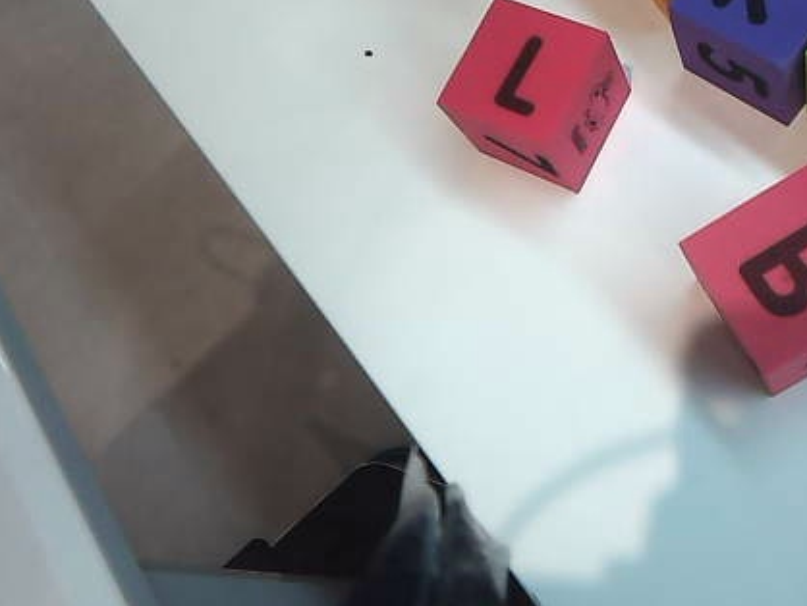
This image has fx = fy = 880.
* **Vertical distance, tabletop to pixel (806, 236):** 5.0cm
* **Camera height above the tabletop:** 33.1cm
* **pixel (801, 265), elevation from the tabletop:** 5.0cm
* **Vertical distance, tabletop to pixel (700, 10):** 5.0cm
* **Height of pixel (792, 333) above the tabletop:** 5.0cm
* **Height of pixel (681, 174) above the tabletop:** 0.0cm
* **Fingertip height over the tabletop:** 23.6cm
